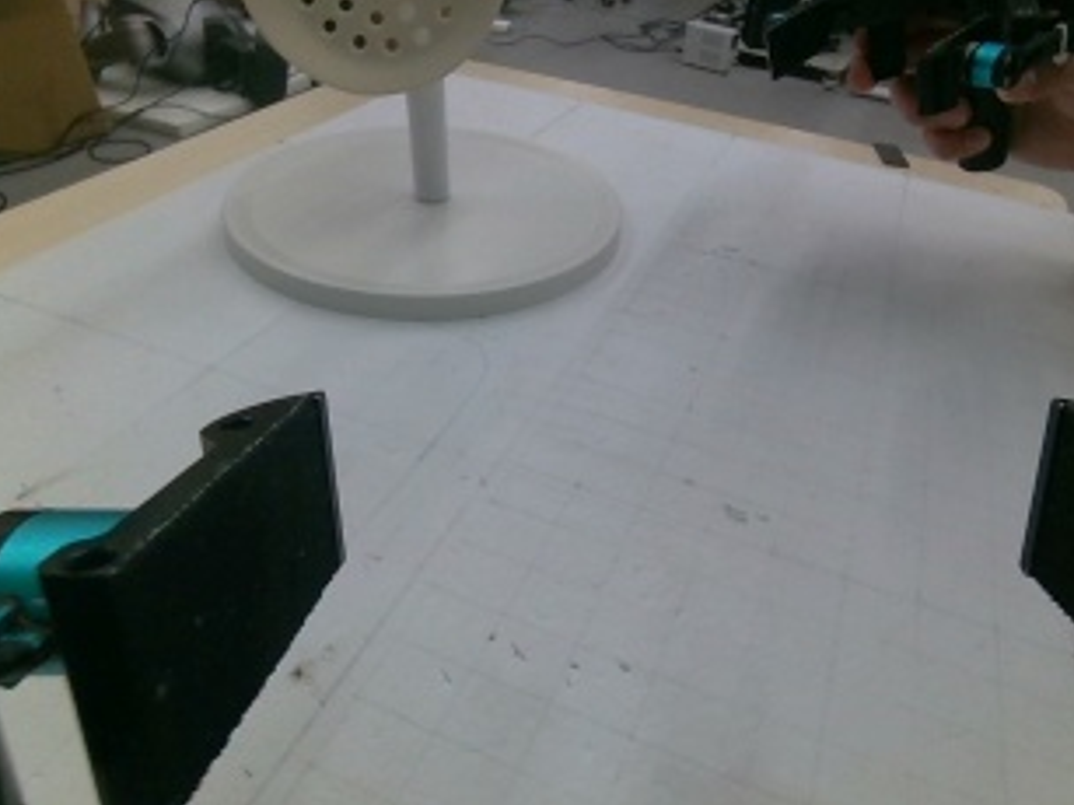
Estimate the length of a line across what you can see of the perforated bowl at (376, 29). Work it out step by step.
Physical size ≈ 9.0 cm
Edge pixels: (267, 31), (484, 31)
Size in the image = 484 - 267 = 217 px
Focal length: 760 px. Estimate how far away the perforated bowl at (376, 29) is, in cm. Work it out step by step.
Distance = focal length * physical size / size in the image = 760 * 9.0 / 217 = 31.5 cm
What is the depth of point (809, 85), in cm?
283.4
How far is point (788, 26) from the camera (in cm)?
34.4
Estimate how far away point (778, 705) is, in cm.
21.2
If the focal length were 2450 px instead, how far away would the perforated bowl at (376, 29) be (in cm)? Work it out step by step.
Distance = focal length * physical size / size in the image = 2450 * 9.0 / 217 = 101.6 cm
